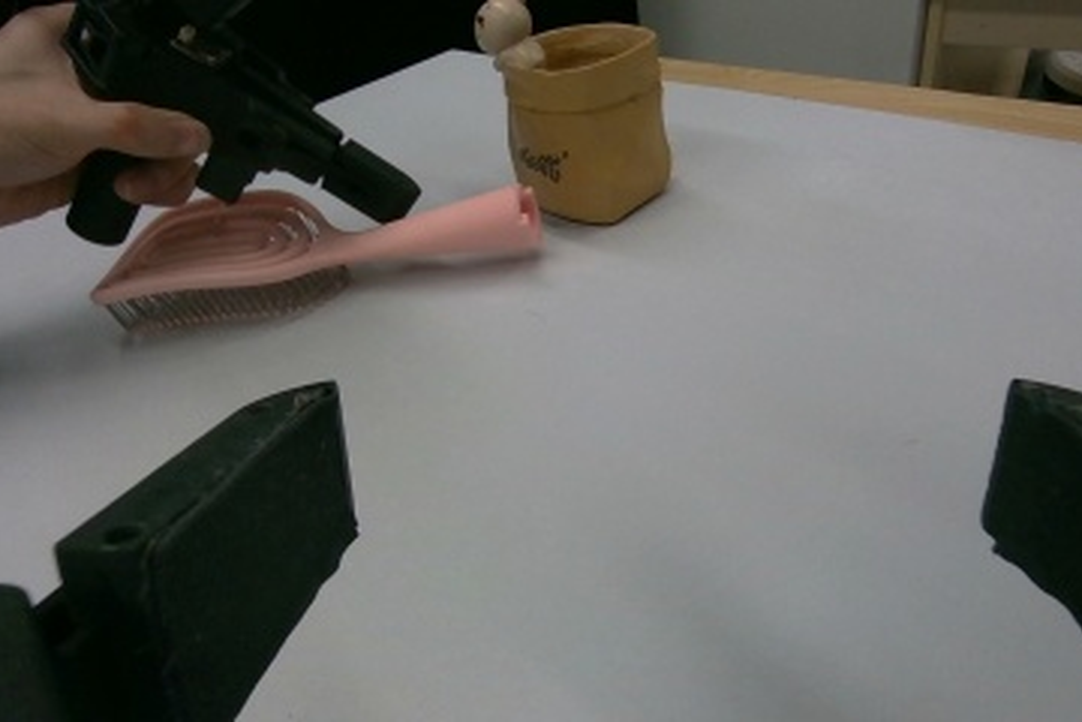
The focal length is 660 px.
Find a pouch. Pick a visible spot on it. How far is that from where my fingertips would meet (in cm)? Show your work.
Where the fingertips would meet: at (657, 398), depth ≈ 11.2 cm
Pouch: at (587, 136), depth ≈ 29.9 cm
Ahead = object depth − fingertip depth = 29.9 − 11.2 = 18.7 cm
Right of the fingertips ≈ -1.7 cm
Down from the fingertips ≈ -10.9 cm
Straight-line distance = √(ahead² + right² + down²) = √(18.7² + (-1.7)² + (-10.9)²) = 21.7 cm
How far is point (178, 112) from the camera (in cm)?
25.8
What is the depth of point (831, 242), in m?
0.284
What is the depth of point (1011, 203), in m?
0.285
